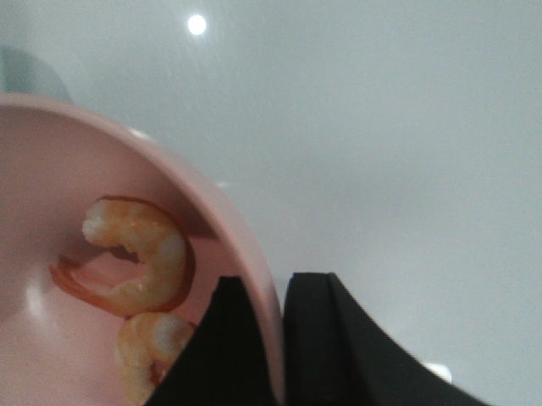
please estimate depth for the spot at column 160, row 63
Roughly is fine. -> It's about 23 cm away.
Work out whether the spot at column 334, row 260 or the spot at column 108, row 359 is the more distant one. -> That would be the spot at column 334, row 260.
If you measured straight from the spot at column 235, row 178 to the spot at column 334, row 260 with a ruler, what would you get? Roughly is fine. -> About 7 cm.
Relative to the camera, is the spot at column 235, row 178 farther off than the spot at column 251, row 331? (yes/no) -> Yes
